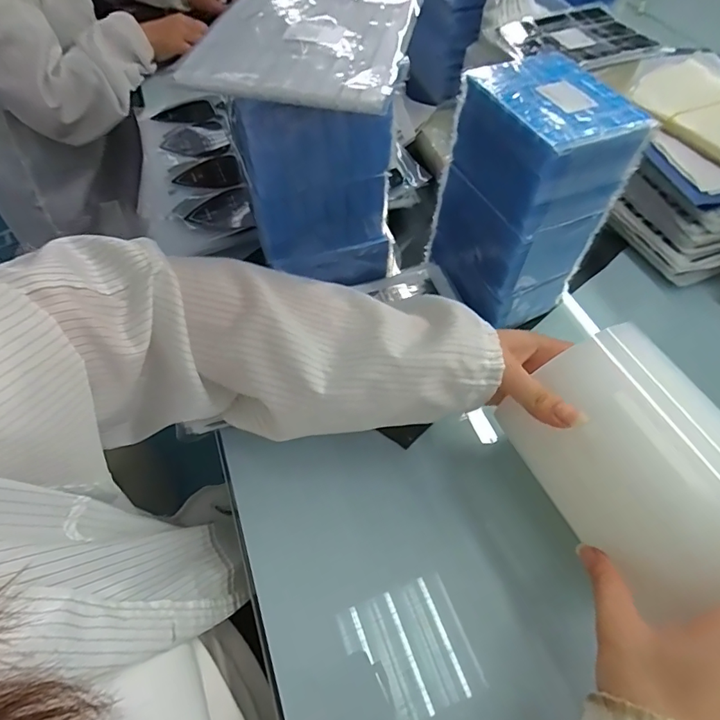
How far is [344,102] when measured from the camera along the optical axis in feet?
0.922

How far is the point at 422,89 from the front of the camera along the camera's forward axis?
2.021ft

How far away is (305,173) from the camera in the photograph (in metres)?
0.370

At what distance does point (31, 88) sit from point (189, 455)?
591 mm

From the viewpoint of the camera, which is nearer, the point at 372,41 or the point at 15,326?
the point at 15,326

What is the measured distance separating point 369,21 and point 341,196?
125mm

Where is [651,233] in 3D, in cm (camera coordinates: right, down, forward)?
(32.7, -14.1, 51.4)

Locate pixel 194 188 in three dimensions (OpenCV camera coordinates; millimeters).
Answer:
(-197, -203, 545)

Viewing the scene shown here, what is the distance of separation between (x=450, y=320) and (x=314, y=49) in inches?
7.93

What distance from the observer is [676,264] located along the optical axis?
49.6 centimetres

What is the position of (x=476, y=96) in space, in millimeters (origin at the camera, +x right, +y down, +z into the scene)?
(91, -205, 357)

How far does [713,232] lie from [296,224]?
426mm

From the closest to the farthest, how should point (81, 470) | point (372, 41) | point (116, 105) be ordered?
point (81, 470) < point (372, 41) < point (116, 105)

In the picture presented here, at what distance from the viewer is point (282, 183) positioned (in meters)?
0.371

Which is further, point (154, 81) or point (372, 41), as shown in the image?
point (154, 81)

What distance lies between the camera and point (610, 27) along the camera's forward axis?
0.472 metres

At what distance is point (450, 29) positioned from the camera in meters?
0.563

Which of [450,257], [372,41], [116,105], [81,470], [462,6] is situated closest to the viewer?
[81,470]

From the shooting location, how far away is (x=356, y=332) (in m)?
0.313

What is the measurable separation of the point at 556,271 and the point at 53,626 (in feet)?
1.435

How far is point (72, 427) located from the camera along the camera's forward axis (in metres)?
0.262

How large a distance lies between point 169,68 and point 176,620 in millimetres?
790

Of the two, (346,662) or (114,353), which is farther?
(346,662)
